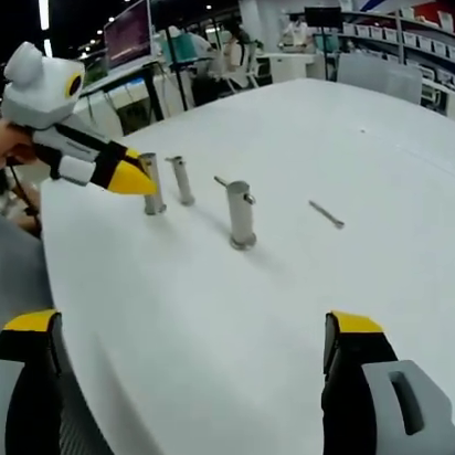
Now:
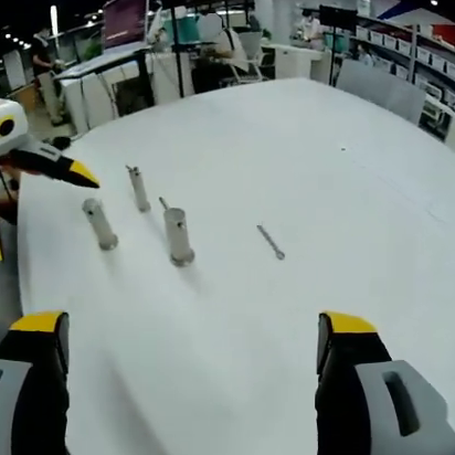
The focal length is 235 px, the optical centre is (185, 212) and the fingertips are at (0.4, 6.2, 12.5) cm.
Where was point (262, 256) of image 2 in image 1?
[322, 229]
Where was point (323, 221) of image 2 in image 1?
[366, 192]
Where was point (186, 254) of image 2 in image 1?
[247, 238]
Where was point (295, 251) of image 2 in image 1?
[351, 220]
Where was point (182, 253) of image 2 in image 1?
[244, 236]
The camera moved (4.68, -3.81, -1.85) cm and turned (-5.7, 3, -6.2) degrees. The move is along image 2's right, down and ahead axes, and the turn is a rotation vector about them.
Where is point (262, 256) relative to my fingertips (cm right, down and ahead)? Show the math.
Match in image 1: (322, 229)
Lens distortion: too large to triangulate
Depth by eye ≈ 24.1 cm
Right of the camera ≈ 8.4 cm
Down from the camera ≈ 4.7 cm
Offset = (right, down, depth) - fingertips = (8.4, 4.7, 24.1) - (0.4, 6.2, 12.5) = (8.0, -1.5, 11.6) cm
Would the fingertips close on that exact spot? no
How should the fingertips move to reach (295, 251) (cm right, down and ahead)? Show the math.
Match in image 1: (351, 220)
Lens distortion: significant, but it mostly cancels in the depth
With the camera's turn undone = (351, 220) rotated by (5.7, -3, 6.2) degrees = (332, 213)
Parallax in y = 213 - 251 = -38 px
Pixels from centre = 213 - 212 = 1 px
Depth = (focal length * move down - pixels from centre * move ahead) / parallax = (235 * (-3.81) - 1 * (-1.85)) / (-38) = (-895.35 - (-1.85)) / (-38) = -893.5 / (-38) = 23.5 cm
Right of the camera ≈ 12.1 cm
Down from the camera ≈ 4.2 cm
Offset = (right, down, depth) - fingertips = (12.1, 4.2, 23.5) - (0.4, 6.2, 12.5) = (11.7, -2.0, 11.0) cm
Would the fingertips close on that exact spot? no
